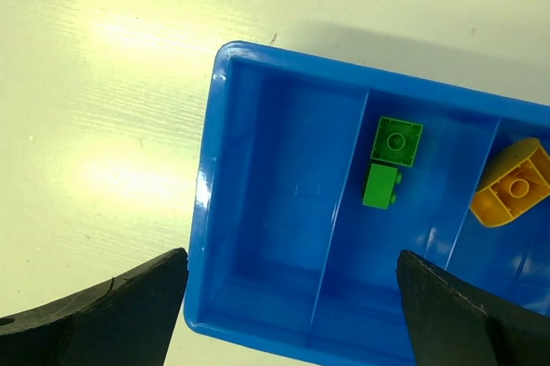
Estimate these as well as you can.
- Which image half, right or left, should the arm drop a lid in so it shares a side with the green lego at x=396, y=135?
= right
- Suppose the green lego at x=396, y=135 gets nudged to the right in the picture; would it end up more centred?
= no
